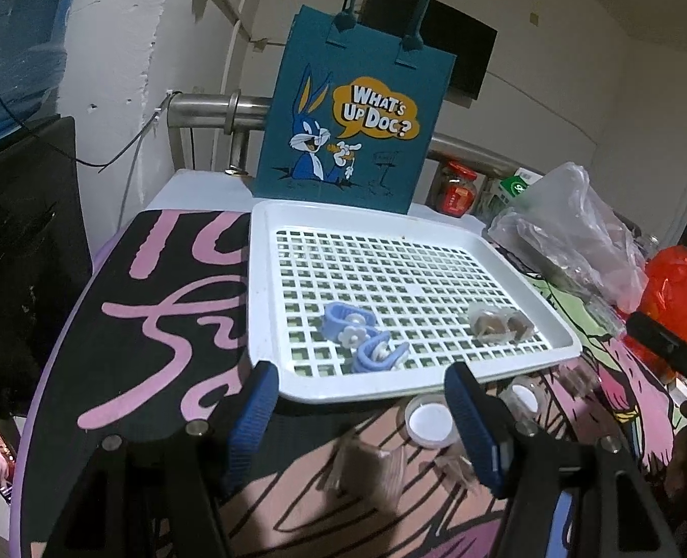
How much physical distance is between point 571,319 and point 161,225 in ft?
1.815

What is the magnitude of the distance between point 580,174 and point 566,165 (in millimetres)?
29

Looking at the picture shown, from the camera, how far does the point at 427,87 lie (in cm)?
41.3

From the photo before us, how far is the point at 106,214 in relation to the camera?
0.370 m

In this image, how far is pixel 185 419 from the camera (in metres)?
0.156

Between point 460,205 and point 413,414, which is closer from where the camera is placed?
point 413,414

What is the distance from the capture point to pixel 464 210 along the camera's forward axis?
0.593 meters

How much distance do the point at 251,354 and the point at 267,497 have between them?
81 millimetres

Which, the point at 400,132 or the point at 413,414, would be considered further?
the point at 400,132

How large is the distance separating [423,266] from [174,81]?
489 mm

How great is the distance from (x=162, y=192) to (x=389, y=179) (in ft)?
1.175

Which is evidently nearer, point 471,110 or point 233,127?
point 233,127

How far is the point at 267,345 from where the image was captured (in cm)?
17.7

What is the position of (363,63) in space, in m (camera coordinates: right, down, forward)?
(0.024, -0.320, 0.385)

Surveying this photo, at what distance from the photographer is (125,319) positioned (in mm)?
199

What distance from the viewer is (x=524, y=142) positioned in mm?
1748

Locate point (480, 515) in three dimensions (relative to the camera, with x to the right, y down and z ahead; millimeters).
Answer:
(82, 146, 138)

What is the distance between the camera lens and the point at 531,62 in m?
1.386

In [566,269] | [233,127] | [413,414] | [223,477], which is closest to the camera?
[223,477]

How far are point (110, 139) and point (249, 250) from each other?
0.305m

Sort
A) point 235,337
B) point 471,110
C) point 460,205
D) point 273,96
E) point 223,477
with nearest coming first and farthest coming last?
1. point 223,477
2. point 235,337
3. point 273,96
4. point 460,205
5. point 471,110

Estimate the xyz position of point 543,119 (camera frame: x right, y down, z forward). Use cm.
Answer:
(137.6, -113.3, 165.5)

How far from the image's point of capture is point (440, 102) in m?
0.427
